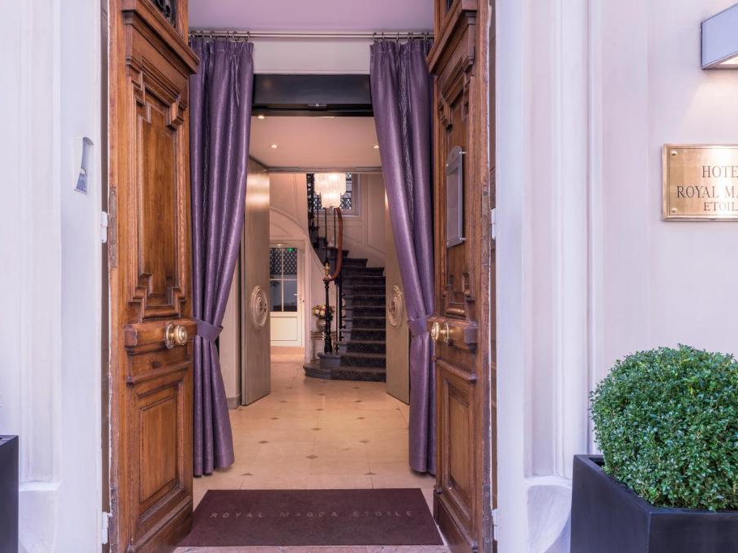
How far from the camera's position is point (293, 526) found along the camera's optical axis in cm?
292

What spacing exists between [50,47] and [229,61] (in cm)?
224

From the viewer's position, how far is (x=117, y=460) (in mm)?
2095

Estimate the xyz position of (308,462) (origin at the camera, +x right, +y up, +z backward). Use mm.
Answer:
(-447, -1372, -4044)

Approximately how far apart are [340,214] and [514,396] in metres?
8.17

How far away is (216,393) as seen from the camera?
149 inches

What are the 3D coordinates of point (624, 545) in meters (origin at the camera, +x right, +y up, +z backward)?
(0.60, -0.63, -1.27)

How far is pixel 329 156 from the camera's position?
22.9ft

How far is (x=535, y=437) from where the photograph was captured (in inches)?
70.0

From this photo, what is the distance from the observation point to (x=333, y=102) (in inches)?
163

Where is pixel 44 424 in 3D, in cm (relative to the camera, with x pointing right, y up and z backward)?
(-105, -48, -179)

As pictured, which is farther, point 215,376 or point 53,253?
point 215,376

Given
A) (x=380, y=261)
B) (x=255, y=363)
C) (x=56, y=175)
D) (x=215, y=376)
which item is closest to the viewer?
(x=56, y=175)

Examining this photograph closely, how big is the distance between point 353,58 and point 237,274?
109 inches

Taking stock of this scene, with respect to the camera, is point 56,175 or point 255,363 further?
point 255,363

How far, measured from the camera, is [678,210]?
1.85m

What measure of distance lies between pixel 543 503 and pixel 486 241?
3.07 feet

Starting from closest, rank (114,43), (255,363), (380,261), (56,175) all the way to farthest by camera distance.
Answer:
(56,175) → (114,43) → (255,363) → (380,261)

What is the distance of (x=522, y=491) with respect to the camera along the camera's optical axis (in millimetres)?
1761

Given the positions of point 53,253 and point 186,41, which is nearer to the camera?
point 53,253

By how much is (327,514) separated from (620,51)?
2.66 m

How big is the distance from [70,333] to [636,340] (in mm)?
1898

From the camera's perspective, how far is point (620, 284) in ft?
5.93
